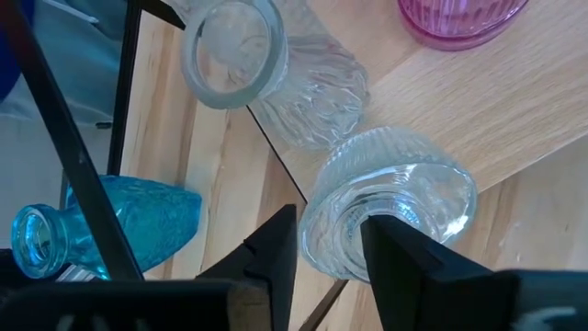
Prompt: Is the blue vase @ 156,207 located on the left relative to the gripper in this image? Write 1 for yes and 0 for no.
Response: 1

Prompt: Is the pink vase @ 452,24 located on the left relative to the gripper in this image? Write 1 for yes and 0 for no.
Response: 0

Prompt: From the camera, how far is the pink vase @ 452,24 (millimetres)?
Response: 159 mm

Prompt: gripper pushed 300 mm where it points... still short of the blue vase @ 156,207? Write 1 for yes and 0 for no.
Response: 0

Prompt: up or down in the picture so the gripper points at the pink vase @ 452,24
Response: up

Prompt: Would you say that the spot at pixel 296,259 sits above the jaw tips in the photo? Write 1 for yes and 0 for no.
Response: 0

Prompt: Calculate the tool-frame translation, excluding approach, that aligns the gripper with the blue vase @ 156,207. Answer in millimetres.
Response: left: 127 mm, down: 61 mm

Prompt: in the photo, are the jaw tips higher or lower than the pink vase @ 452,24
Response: lower

